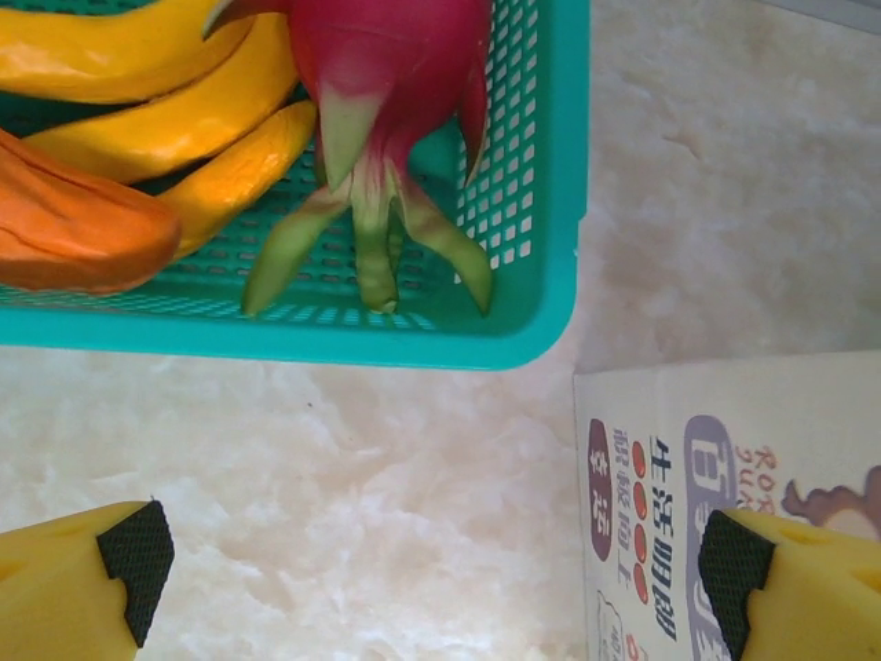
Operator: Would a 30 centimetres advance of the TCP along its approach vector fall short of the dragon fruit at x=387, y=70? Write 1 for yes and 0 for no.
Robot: 0
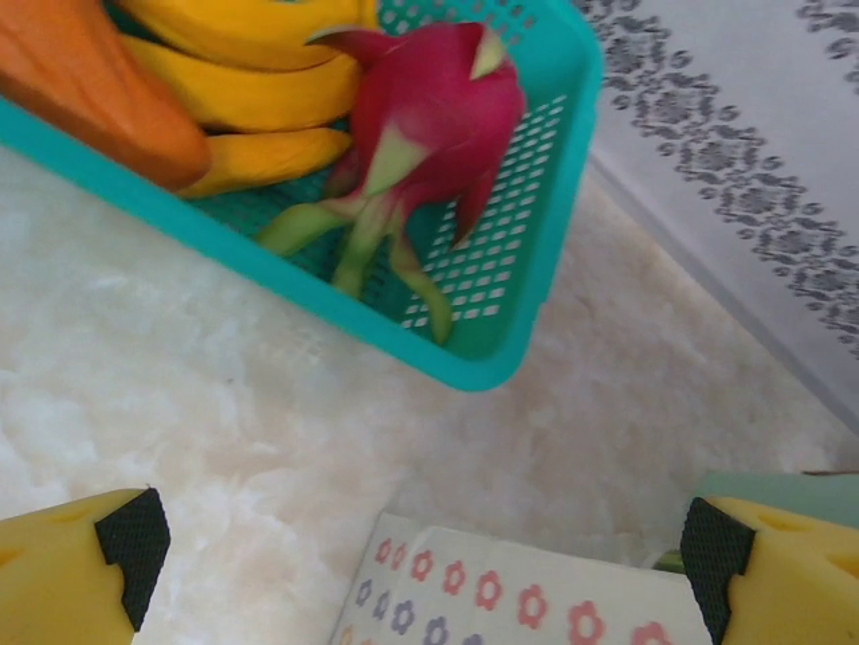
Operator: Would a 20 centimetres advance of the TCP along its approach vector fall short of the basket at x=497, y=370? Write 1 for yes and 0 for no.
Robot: 0
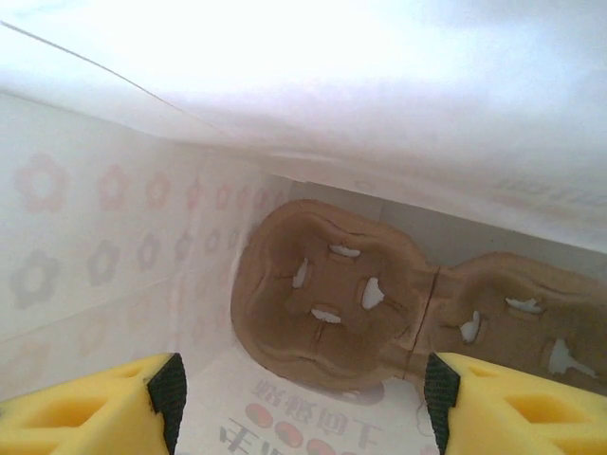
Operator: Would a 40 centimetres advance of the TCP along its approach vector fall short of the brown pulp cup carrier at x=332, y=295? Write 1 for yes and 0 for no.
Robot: 0
